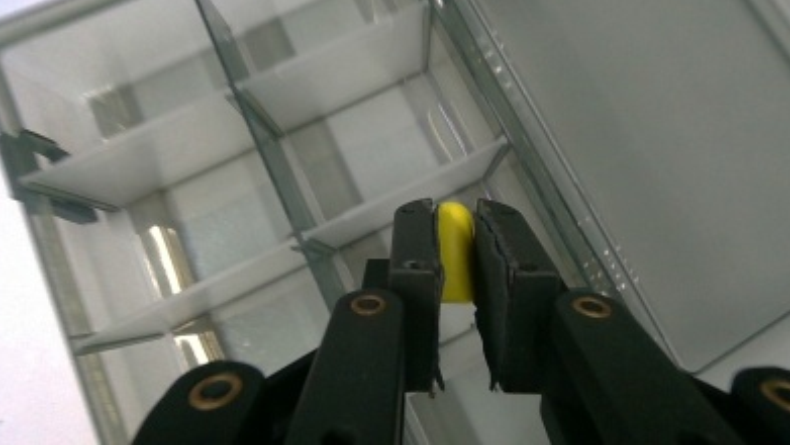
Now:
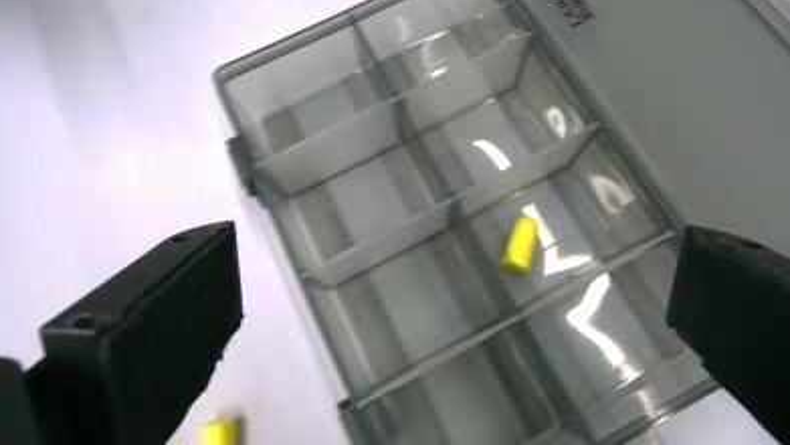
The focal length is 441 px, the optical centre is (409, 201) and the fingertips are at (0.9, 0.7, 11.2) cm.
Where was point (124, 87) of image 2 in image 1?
out of view
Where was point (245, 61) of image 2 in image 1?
[22, 23]
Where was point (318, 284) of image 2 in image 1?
[117, 343]
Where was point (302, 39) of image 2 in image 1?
out of view
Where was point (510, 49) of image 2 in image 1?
[400, 24]
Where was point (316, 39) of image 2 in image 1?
out of view
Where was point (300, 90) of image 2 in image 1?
[145, 61]
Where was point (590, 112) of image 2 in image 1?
[502, 119]
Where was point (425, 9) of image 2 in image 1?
out of view
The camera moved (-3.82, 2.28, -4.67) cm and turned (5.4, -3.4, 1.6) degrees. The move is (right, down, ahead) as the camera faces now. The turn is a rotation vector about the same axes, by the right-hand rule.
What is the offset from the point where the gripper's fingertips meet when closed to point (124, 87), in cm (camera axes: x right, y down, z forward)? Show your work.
Match in image 1: out of view, so can't triangulate
Depth by eye ≈ 23.9 cm
Right of the camera ≈ -15.6 cm
Down from the camera ≈ -6.2 cm
Offset = (right, down, depth) − fingertips = (-15.6, -6.2, 23.9) − (0.9, 0.7, 11.2) = (-16.5, -6.9, 12.7) cm
Is that point where the fingertips would close? no
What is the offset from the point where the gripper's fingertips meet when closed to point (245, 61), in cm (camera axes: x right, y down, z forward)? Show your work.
Match in image 1: (22, 23)
Lens distortion: small
With the camera's turn undone = (22, 23) rotated by (-5.4, 3.4, -1.6) degrees = (73, 86)
Disparity in x = 73 − 245 = -172 px
Pixels from centre = 73 − 409 = -336 px
Depth = (focal length × move right − pixels from centre × move ahead) / disparity = (441 × (-3.82) − (-336) × (-4.67)) / (-172) = (-1684.62 − 1569.12) / (-172) = -3253.74 / (-172) = 18.9 cm
Right of the camera = (x − centre x) × depth / focal length = (245 − 409) × 18.9 / 441 = -7.0 cm
Down from the camera = (y − centre y) × depth / focal length = (61 − 201) × 18.9 / 441 = -6.0 cm
Offset = (right, down, depth) − fingertips = (-7.0, -6.0, 18.9) − (0.9, 0.7, 11.2) = (-7.9, -6.7, 7.7) cm
Is that point where the fingertips would close? no
